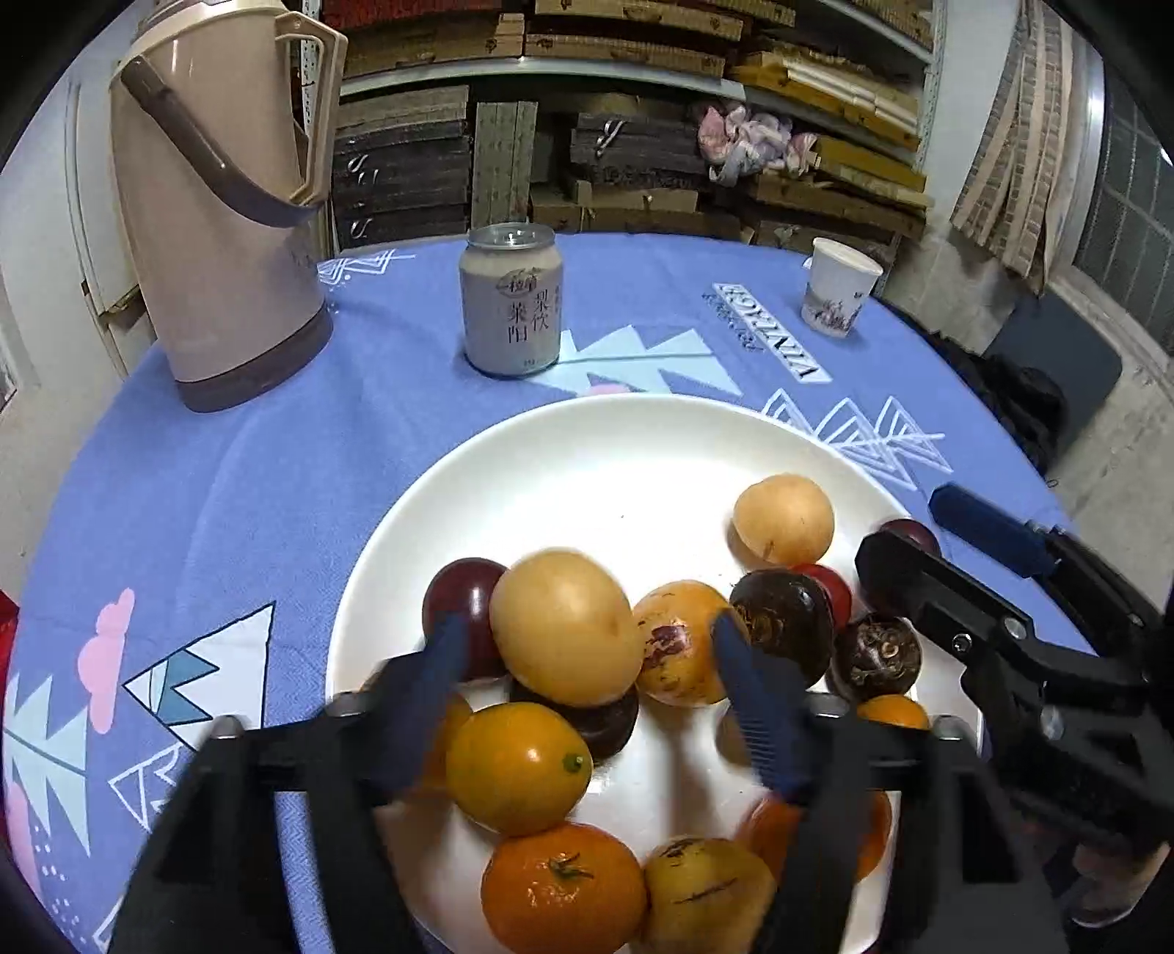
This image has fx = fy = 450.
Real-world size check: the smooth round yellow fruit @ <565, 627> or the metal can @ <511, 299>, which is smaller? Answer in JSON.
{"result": "smooth round yellow fruit"}

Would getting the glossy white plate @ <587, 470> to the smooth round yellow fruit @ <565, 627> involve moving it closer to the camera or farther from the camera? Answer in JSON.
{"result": "closer"}

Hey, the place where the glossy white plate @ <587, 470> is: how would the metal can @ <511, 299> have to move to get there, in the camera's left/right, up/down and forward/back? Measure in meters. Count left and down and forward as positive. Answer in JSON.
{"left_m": -0.044, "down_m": 0.102, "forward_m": -0.030}

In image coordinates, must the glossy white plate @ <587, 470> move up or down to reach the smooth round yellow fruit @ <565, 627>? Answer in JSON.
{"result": "down"}

